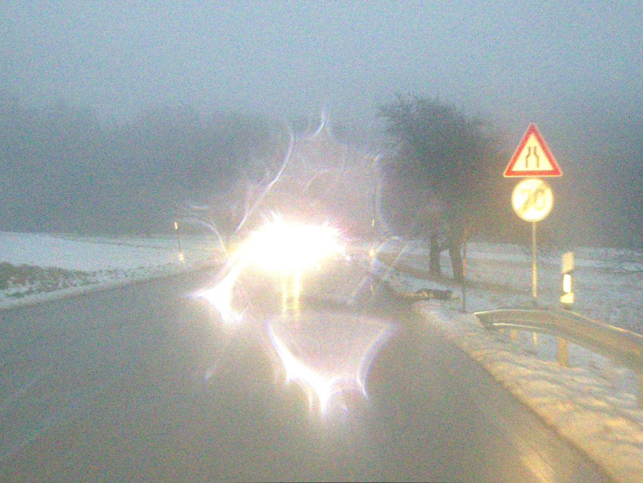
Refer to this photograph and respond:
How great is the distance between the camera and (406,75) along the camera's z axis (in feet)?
61.5

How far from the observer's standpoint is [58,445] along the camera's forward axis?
9.48m

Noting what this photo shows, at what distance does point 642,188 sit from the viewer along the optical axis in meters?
18.4

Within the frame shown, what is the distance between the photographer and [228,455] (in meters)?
9.02

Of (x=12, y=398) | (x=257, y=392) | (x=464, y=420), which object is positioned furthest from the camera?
(x=257, y=392)

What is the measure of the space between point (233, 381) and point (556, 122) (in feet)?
23.5

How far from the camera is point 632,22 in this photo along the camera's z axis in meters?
18.4

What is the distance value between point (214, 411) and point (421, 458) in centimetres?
274

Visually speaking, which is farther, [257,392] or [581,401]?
[257,392]

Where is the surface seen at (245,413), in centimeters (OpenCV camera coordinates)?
(-61, 138, 1116)

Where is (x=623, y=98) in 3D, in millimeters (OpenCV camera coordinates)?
(4021, -1895, 18301)

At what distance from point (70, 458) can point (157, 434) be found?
1.15 metres

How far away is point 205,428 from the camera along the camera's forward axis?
10322 mm

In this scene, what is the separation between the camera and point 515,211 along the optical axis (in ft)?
61.6

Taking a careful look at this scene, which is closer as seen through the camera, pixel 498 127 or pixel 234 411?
pixel 234 411

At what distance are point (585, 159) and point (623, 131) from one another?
623 millimetres

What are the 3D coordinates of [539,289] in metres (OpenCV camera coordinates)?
(2.34, 0.51, 14.74)

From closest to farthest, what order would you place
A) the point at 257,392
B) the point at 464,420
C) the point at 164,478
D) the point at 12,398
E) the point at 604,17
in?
the point at 164,478 → the point at 464,420 → the point at 12,398 → the point at 257,392 → the point at 604,17

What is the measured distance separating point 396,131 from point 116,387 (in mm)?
7523

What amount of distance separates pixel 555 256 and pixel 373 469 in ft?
21.8

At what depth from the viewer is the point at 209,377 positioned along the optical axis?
13.8 meters

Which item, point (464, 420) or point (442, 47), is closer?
point (464, 420)

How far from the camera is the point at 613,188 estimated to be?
1838 centimetres
